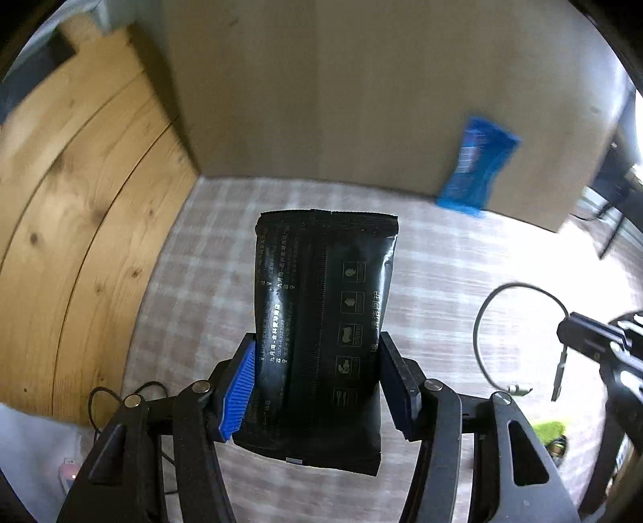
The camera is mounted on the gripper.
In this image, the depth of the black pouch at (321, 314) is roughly 11 centimeters.
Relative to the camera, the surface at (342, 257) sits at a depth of 11 centimeters.
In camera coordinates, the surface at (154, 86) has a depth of 19 centimeters.
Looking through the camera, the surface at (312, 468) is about 16 centimeters away.
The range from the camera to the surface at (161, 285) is 24 centimeters.
